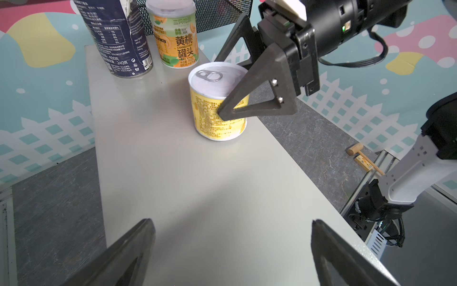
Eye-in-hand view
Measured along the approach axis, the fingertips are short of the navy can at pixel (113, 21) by 20 centimeters.
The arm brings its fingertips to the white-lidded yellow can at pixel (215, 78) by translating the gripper 2 centimeters to the left, 6 centimeters up and 13 centimeters forward.
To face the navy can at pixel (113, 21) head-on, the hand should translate 16 centimeters to the left and 12 centimeters up.
